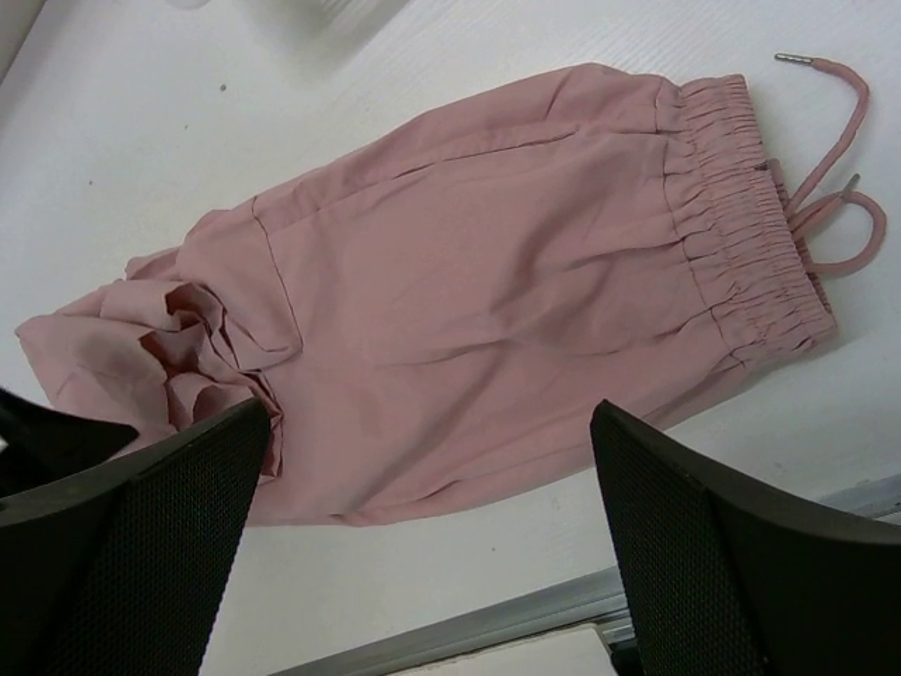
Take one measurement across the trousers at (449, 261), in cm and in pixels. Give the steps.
Physical span ~ 25.8 cm
Endpoints: (391, 134), (550, 480)
Apparent span = sqrt((550 - 391)**2 + (480 - 134)**2) = 381 px
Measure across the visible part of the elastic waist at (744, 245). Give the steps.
Physical span ~ 15.0 cm
Endpoints: (685, 86), (786, 356)
Apparent span = sqrt((786 - 685)**2 + (356 - 86)**2) = 288 px
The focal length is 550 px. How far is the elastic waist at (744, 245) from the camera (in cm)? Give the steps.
Distance from the camera = focal length * physical span / apparent span = 550 * 15.0 / 288 = 28.6 cm
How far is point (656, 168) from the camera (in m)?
0.291
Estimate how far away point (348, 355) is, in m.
0.421
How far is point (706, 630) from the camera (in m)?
0.084
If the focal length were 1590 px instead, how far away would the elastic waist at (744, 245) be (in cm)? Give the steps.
Distance from the camera = focal length * physical span / apparent span = 1590 * 15.0 / 288 = 82.8 cm
